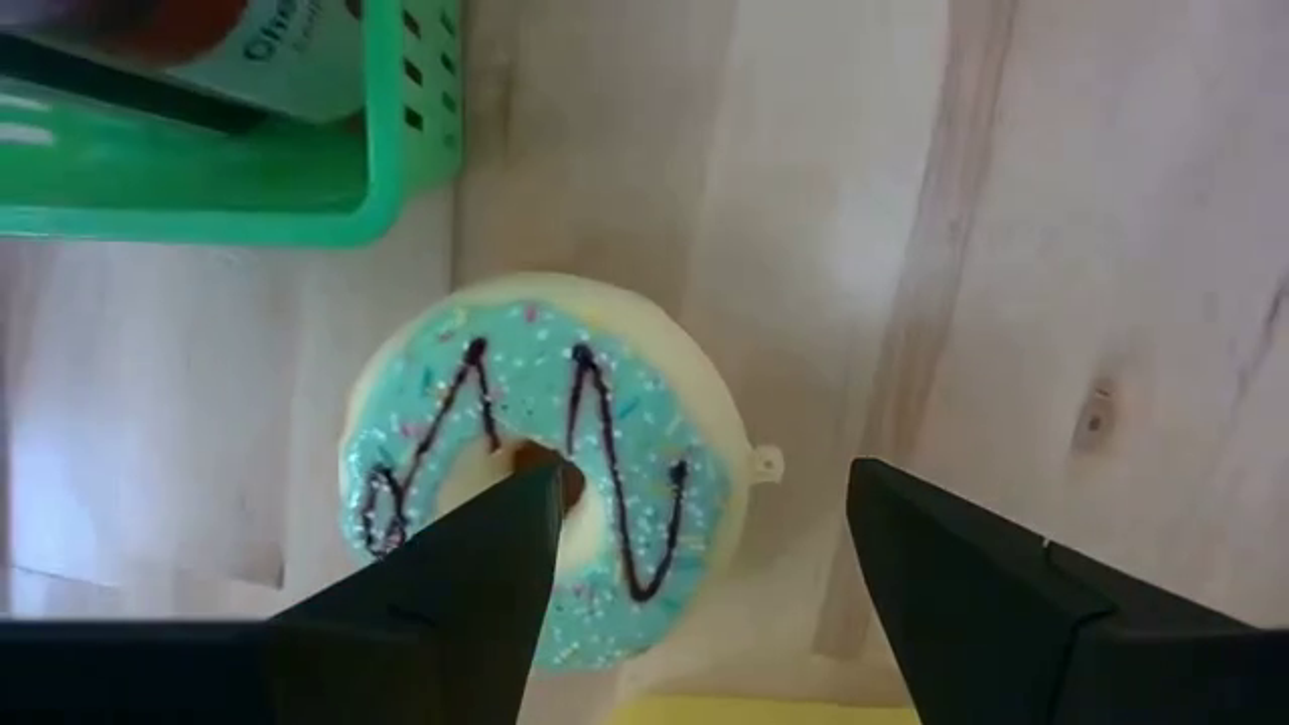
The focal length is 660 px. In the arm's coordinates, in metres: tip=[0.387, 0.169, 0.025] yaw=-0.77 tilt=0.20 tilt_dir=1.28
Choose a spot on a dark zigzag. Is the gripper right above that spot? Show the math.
Dark zigzag: at (617, 486)
Spot straight below the gripper: (711, 466)
Gap right in the picture ≈ -0.016 m
Gap up in the picture ≈ -0.005 m
Picture right, in the arm's axes = (cos(yaw), sin(yaw)) = (cos(-0.77), sin(-0.77)) = (0.718, -0.696)
Picture up, in the arm's axes = (-sin(yaw), cos(yaw)) = (0.696, 0.718)
Move = gap right * picture right + gap up * picture up = -0.016 * (0.718, -0.696) + (-0.005) * (0.696, 0.718) = (-0.015, 0.008) m
Goal = tip + move = (0.387, 0.169) + (-0.015, 0.008) = (0.372, 0.177) m
Distance to move = sqrt((-0.015)^2 + 0.008^2) = 0.017 m
Lined up (within 0.02 m)? 0.017 < 0.02, so yes
